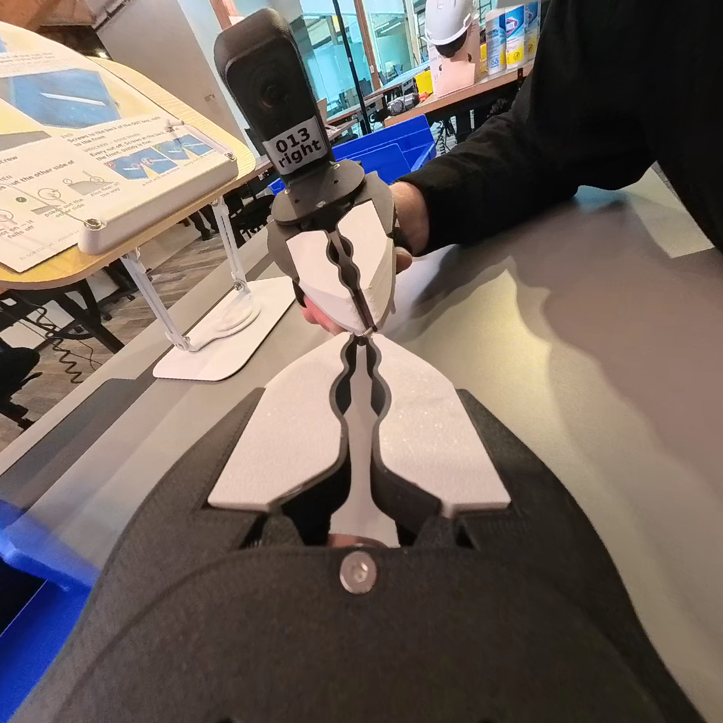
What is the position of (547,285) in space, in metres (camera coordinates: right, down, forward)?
(0.175, -0.071, 0.285)

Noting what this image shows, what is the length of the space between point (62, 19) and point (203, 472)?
25.821 feet

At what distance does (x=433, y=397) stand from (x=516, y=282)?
0.267m

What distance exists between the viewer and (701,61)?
0.612ft

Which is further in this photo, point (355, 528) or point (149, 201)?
point (149, 201)

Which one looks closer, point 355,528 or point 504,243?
point 355,528

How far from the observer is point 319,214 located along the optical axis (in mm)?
208

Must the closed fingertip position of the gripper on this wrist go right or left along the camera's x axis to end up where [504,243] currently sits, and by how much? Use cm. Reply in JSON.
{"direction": "right", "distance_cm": 17.1}

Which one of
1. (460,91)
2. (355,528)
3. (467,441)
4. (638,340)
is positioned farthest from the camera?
(460,91)

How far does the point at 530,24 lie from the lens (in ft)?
4.312

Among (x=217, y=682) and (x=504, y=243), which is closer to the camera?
(x=217, y=682)

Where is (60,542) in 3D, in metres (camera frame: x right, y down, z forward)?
(-0.254, 0.152, 0.256)

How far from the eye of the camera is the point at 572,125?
27.9 cm

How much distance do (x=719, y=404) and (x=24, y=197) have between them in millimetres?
523

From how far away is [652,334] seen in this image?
0.213 m

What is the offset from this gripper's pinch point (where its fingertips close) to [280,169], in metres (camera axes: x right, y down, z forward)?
(-0.059, -0.131, 0.081)

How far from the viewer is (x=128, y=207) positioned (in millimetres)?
274

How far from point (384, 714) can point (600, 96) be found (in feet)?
1.289

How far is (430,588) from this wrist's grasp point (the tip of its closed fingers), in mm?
106

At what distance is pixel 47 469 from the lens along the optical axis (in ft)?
1.116

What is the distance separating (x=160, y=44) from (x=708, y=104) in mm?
7717

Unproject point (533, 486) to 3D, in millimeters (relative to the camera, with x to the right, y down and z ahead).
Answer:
(38, 27, 66)

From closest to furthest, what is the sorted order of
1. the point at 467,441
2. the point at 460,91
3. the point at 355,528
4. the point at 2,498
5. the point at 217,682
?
the point at 217,682 → the point at 467,441 → the point at 355,528 → the point at 2,498 → the point at 460,91

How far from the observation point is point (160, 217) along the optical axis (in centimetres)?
30.7

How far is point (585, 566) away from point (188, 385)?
1.323 ft

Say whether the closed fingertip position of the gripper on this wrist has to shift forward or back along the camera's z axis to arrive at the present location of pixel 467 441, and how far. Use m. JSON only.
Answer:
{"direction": "back", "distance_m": 0.066}

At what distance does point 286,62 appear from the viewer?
16.5 centimetres
